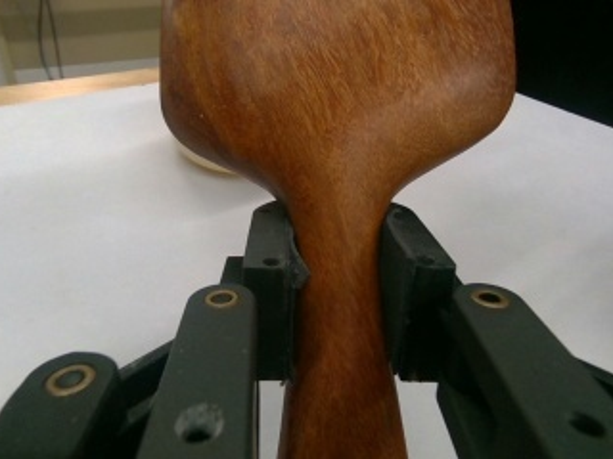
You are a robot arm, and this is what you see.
(1) Can you tell me which is farther away, the point at column 587, row 226 or the point at column 451, row 412?
Solution: That would be the point at column 587, row 226.
(2) From this vantage point, how far off is the handle at column 341, row 316?
Solution: About 7.9 cm from the camera.
(3) I need the actual distance from the handle at column 341, row 316 to the point at column 587, row 226, not the on-screen one.
Solution: Estimated: 29.8 cm.
(4) How far away from the viewer does the point at column 165, row 217 sit?
Solution: Estimated at 25.4 cm.
(5) Depth to the point at column 171, row 196, please.
Solution: Roughly 27.2 cm from the viewpoint.
(6) Find which of the point at column 295, row 115 and the point at column 64, row 255 lies farther from the camera.
Solution: the point at column 64, row 255
(7) Camera distance of the point at column 464, row 431?
Solution: Looks like 6.4 cm.
